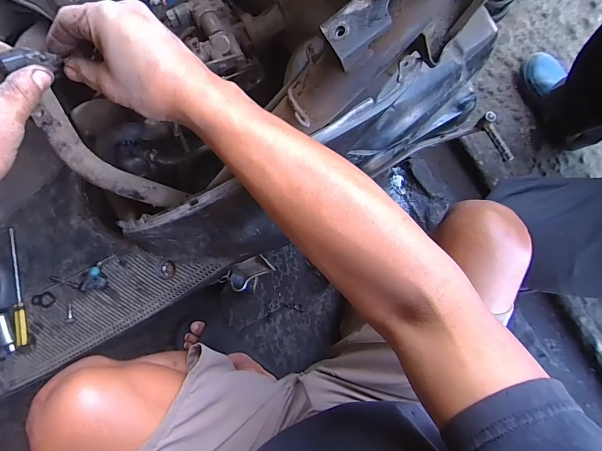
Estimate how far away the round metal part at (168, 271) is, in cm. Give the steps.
Opposite edges: (166, 260), (166, 279)
True span ≈ 3.0 cm
Span in pixels = 279 − 260 = 19 px
Focal length ≈ 330 px
Depth = focal length × true span / span in pixels = 330 × 3.0 / 19 = 52.1 cm
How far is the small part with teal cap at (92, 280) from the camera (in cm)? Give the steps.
Opposite edges: (81, 281), (107, 282)
True span ≈ 4.1 cm
Span in pixels = √((107 − 81)² + (282 − 281)²) = 26 px
Depth = focal length × true span / span in pixels = 330 × 4.1 / 26 = 52.0 cm
